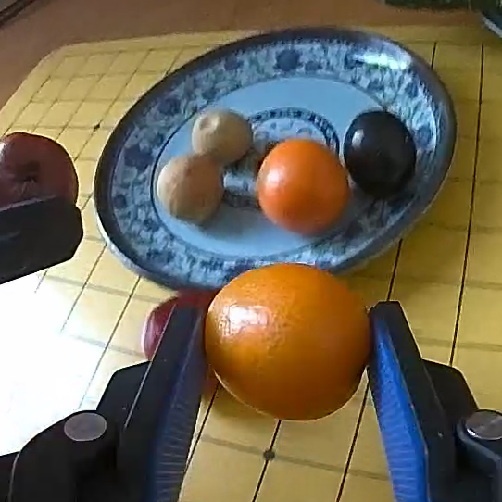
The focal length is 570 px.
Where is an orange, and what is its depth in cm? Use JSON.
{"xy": [286, 329], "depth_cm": 10.6}
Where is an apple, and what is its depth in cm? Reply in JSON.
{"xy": [29, 166], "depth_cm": 15.1}
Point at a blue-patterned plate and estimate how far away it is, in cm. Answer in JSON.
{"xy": [296, 82], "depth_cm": 26.3}
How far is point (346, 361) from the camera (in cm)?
10.7
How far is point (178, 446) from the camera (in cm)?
8.5
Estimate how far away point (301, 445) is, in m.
0.153
